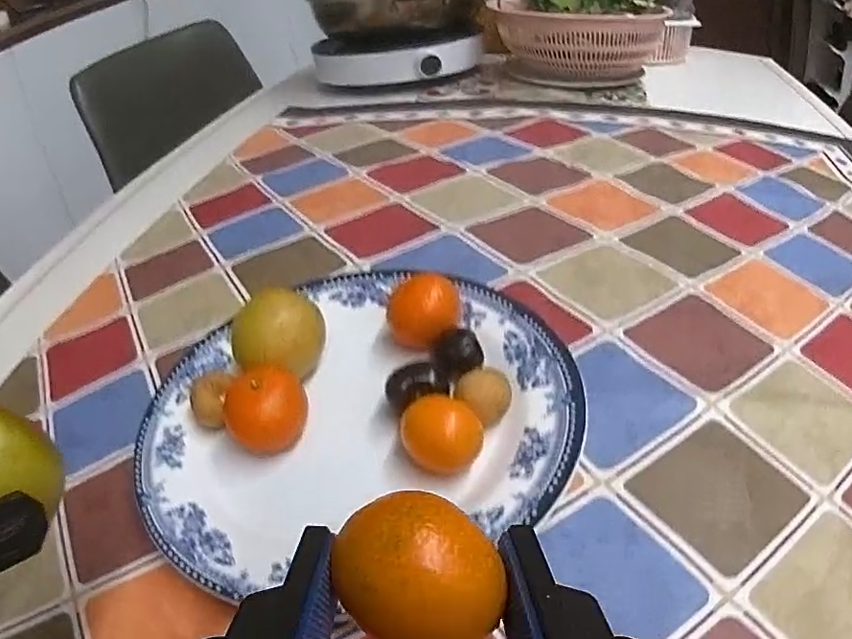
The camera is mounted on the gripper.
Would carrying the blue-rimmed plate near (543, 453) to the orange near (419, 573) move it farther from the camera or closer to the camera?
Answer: closer
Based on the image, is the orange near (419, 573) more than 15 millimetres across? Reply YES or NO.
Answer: YES
